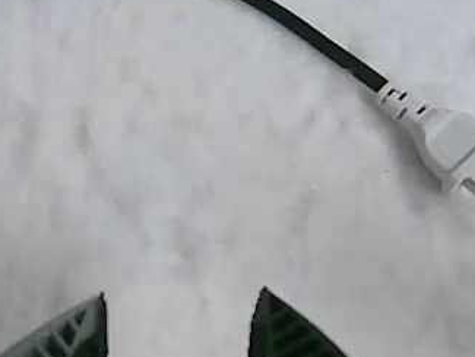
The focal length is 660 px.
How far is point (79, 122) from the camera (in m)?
0.225
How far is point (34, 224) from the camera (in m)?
0.216
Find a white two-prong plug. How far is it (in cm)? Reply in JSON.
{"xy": [455, 141], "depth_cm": 19.5}
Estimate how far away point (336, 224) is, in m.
0.202
